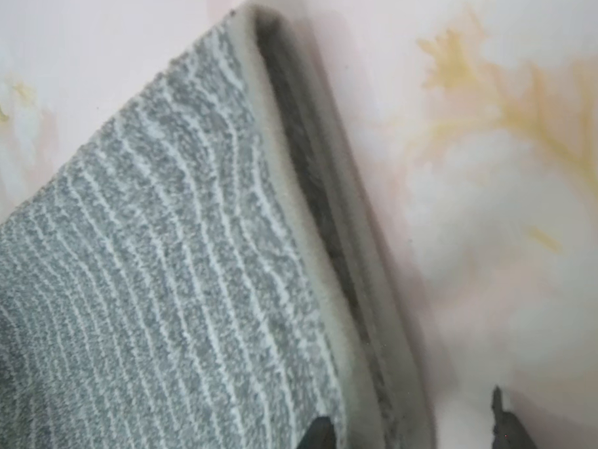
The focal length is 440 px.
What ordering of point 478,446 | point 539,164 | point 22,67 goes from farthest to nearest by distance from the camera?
point 22,67
point 478,446
point 539,164

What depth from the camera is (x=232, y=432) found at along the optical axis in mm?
149

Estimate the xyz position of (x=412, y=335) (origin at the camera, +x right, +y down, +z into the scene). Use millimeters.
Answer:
(28, 25, 106)

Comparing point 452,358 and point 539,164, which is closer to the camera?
point 539,164

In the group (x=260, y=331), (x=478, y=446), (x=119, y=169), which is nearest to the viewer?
(x=478, y=446)

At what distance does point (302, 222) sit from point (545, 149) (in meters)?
0.059

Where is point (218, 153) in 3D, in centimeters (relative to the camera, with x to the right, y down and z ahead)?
(-2.0, -1.8, 12.8)

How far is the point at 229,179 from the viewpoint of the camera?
0.126 metres

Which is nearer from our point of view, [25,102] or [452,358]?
[452,358]

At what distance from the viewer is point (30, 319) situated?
0.819ft

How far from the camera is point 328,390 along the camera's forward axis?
0.119 metres

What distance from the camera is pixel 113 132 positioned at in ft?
0.538

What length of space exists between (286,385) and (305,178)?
0.177 ft

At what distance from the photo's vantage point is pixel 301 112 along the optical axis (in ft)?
0.367

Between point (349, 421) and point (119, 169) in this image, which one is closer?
point (349, 421)

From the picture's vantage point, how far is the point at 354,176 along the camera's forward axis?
10.9 cm

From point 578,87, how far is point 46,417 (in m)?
0.272

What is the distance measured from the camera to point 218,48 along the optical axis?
0.120 meters

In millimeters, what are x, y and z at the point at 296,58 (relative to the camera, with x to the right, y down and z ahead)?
(0, -39, 113)

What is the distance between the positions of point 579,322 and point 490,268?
0.066ft

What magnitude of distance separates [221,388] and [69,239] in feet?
0.304

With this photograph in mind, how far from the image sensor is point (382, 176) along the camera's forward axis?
103 millimetres
